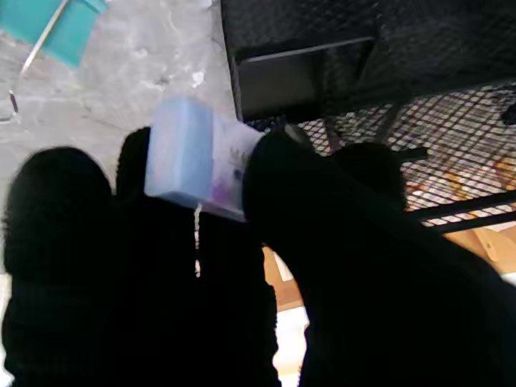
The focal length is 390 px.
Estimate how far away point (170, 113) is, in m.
0.085
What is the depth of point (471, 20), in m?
0.172
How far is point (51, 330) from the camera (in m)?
0.072
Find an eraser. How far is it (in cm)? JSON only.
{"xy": [195, 155], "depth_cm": 8.5}
